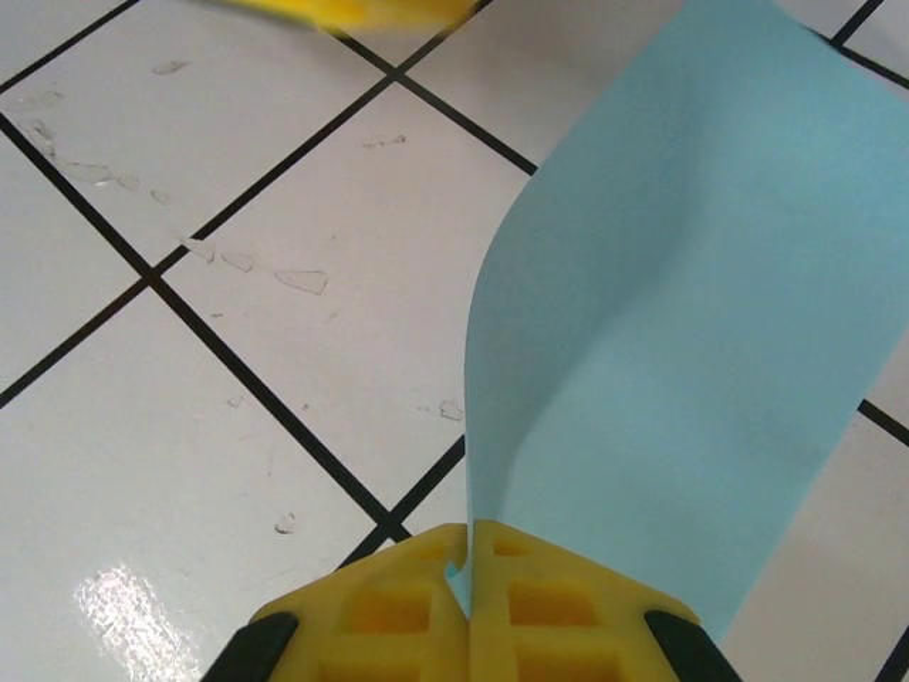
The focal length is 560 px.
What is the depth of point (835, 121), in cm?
16.6
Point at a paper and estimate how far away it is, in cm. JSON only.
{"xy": [689, 313], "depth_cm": 14.7}
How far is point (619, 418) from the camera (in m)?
0.138
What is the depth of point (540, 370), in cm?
14.4
